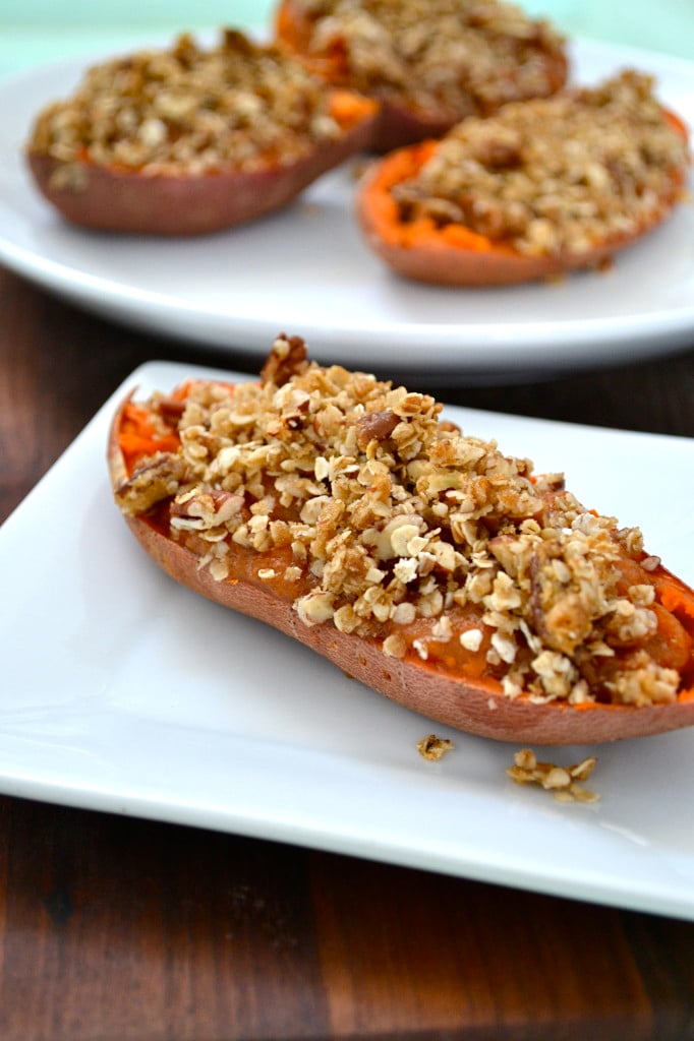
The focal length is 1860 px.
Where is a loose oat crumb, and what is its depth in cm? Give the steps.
Pixel: (555, 777)
Opposite edges: (508, 768), (599, 796)
Size in the image = √((599 − 508)² + (796 − 768)²) = 95 px
Real size ≈ 2.0 cm
Depth = focal length × real size ÷ size in the image = 1860 × 2.0 ÷ 95 = 39.2 cm
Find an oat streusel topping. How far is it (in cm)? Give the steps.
Pixel: (403, 532)
Opposite edges: (149, 407), (679, 678)
Size in the image = √((679 − 149)² + (678 − 407)²) = 595 px
Real size ≈ 13.2 cm
Depth = focal length × real size ÷ size in the image = 1860 × 13.2 ÷ 595 = 41.3 cm
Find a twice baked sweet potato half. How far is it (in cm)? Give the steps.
Pixel: (192, 136)
Opposite edges: (31, 165), (374, 109)
Size in the image = √((374 − 31)² + (165 − 109)²) = 348 px
Real size ≈ 11.4 cm
Depth = focal length × real size ÷ size in the image = 1860 × 11.4 ÷ 348 = 60.9 cm
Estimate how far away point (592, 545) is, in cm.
40.1
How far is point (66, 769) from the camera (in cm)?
39.0
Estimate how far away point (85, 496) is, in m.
0.47
